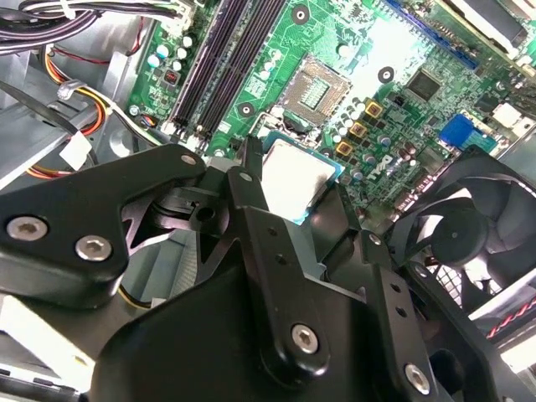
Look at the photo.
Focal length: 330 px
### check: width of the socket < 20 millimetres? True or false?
false

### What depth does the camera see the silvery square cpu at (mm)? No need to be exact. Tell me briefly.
Somewhere near 152 millimetres.

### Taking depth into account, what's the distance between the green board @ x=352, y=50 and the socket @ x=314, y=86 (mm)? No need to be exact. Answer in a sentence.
My estimate is 35 millimetres.

